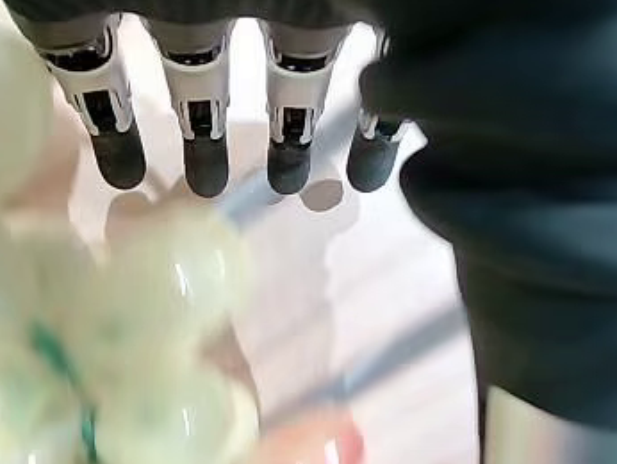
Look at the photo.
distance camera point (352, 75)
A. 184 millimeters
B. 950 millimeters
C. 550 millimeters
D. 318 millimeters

A. 184 millimeters

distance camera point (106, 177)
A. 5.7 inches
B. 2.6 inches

A. 5.7 inches

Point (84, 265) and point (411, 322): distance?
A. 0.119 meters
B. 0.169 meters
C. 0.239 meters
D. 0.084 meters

A. 0.119 meters

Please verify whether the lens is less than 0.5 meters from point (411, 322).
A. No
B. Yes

B. Yes

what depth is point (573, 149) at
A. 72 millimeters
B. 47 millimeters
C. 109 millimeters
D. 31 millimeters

B. 47 millimeters

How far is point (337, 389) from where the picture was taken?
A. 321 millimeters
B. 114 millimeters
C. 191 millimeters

C. 191 millimeters

